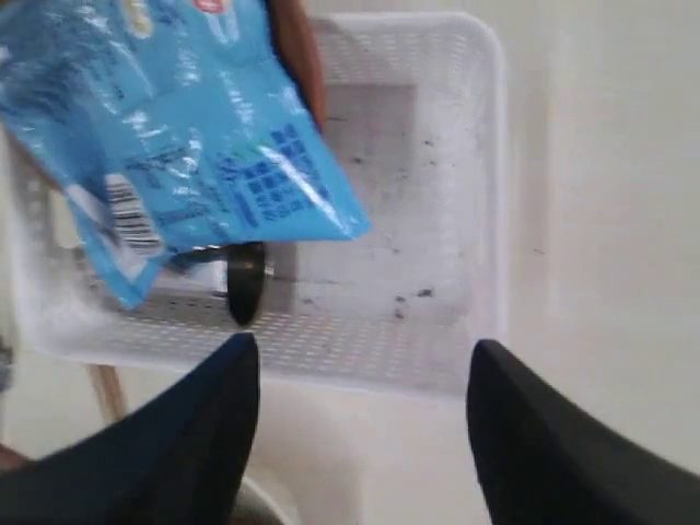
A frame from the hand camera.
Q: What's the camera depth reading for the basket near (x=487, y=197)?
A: 0.29 m
